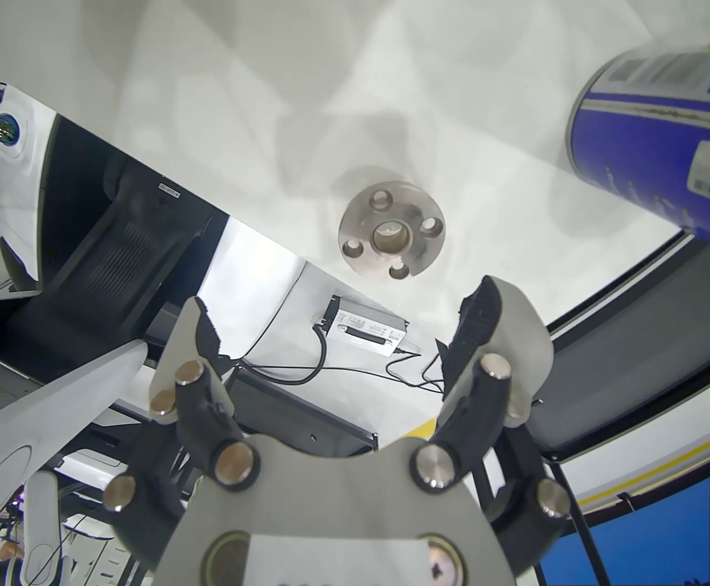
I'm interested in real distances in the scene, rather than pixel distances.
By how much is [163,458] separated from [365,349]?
99.9cm

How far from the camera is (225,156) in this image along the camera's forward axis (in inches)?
5.73

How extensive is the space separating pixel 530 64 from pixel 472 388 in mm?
140

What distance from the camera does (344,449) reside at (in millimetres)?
1298

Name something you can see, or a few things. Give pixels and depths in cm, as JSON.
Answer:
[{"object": "metal flange", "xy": [362, 223], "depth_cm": 14.0}]

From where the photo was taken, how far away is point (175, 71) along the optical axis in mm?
122

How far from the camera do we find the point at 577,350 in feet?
1.478

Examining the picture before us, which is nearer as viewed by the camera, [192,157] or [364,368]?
[192,157]

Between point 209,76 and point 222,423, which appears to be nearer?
point 222,423

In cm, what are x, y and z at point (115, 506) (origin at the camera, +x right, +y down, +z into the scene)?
(-5.4, 5.3, 5.7)

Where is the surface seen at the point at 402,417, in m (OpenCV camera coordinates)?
(0.273, 0.633, 1.232)

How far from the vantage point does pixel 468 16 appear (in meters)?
0.101

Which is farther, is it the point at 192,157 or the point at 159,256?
the point at 159,256

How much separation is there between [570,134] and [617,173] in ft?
0.119

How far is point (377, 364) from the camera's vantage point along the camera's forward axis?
1.070 metres

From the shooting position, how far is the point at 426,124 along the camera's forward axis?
0.127 m

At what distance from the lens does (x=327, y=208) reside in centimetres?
15.8

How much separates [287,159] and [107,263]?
1.716 feet
